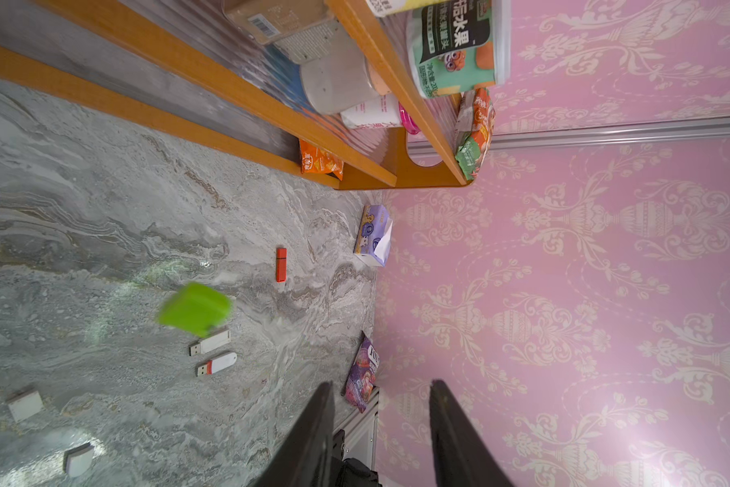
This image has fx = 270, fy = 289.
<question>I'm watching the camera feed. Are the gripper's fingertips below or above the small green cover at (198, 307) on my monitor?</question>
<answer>below</answer>
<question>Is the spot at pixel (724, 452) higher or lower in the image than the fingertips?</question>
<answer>lower</answer>
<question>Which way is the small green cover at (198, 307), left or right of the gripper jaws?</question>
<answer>left</answer>
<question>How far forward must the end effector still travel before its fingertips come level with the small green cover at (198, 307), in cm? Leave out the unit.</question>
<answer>21.7</answer>
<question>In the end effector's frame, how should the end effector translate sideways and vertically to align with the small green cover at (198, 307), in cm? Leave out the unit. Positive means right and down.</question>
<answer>-24.0, 14.5</answer>
